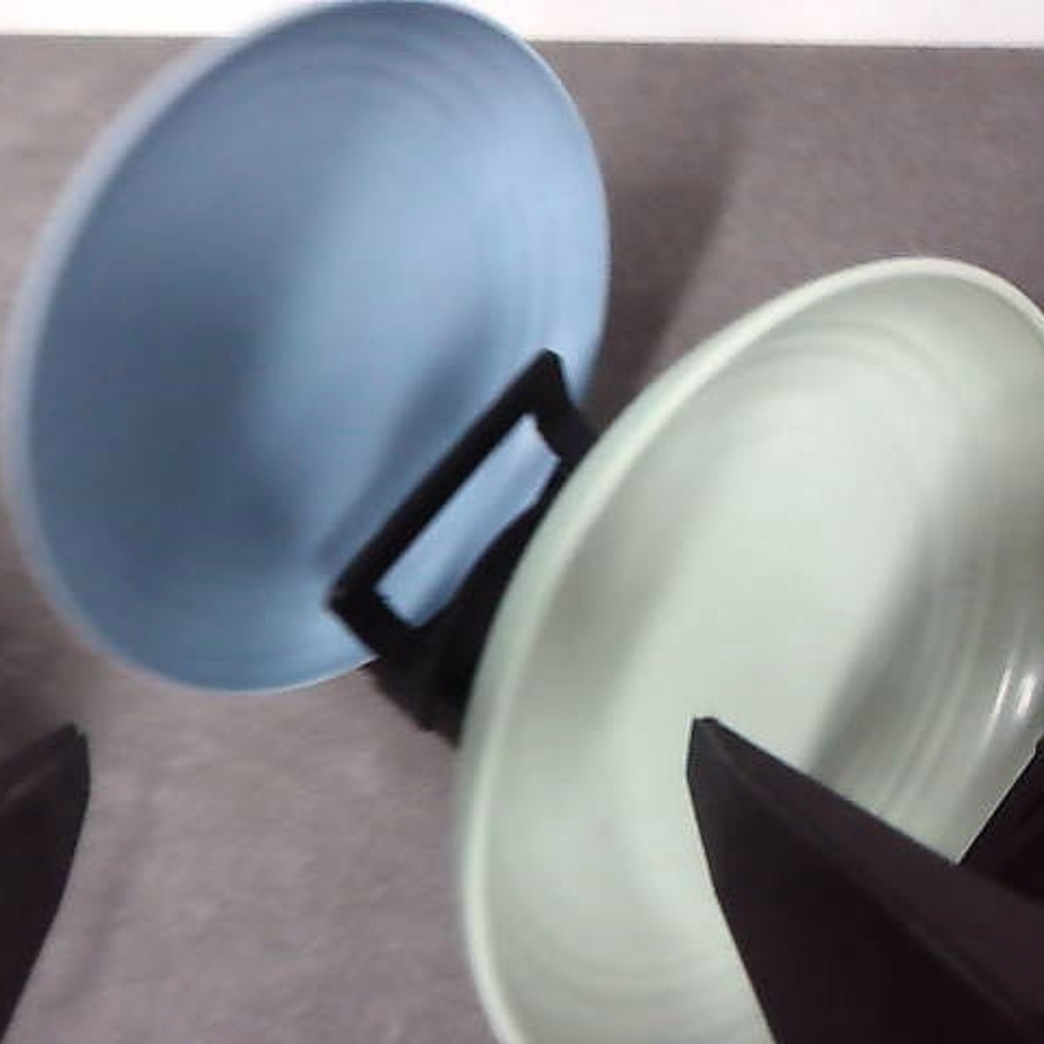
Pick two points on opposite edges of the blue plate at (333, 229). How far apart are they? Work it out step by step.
Actual span ≈ 18.5 cm
Edges: (64, 610), (518, 41)
Span in the image = √((518 − 64)² + (610 − 41)²) = 728 px
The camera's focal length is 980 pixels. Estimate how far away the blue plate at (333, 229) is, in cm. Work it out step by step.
Depth = focal length × actual span / span in the image = 980 × 18.5 / 728 = 24.9 cm
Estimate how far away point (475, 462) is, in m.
0.303
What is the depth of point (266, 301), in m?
0.273
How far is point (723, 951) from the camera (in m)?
0.253
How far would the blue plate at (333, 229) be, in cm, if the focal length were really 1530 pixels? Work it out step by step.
Depth = focal length × actual span / span in the image = 1530 × 18.5 / 728 = 38.9 cm
